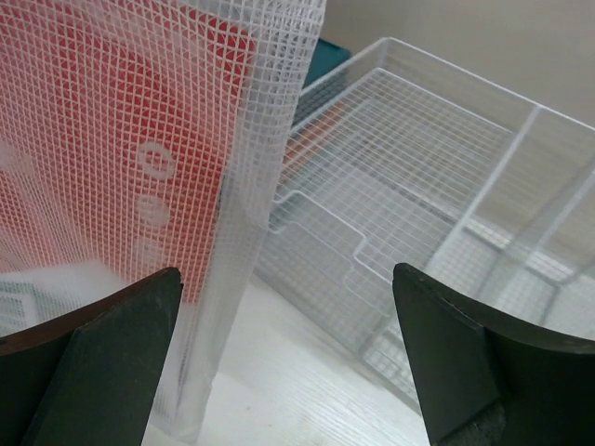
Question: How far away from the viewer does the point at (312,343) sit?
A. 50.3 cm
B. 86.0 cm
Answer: A.

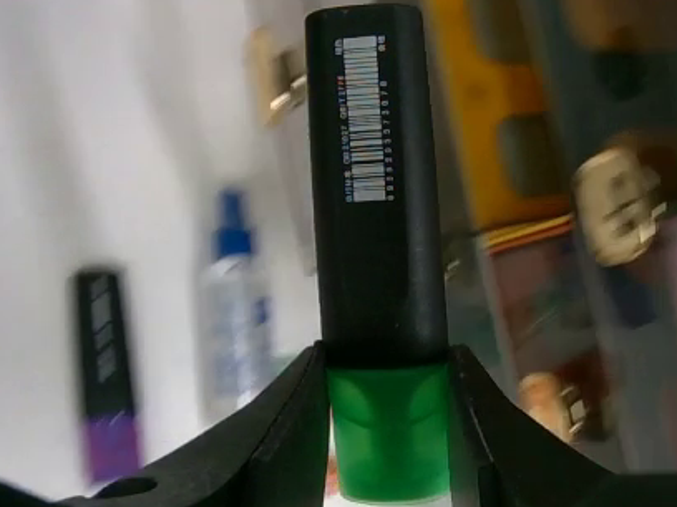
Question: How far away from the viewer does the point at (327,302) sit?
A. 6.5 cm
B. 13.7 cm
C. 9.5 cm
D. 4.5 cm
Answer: B.

